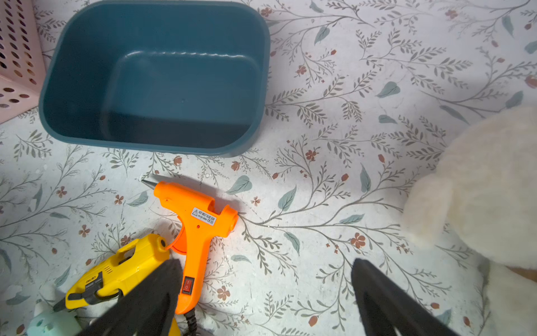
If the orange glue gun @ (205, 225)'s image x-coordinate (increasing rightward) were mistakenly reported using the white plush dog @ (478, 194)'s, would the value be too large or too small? Too large.
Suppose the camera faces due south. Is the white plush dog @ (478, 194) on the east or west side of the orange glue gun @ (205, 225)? West.
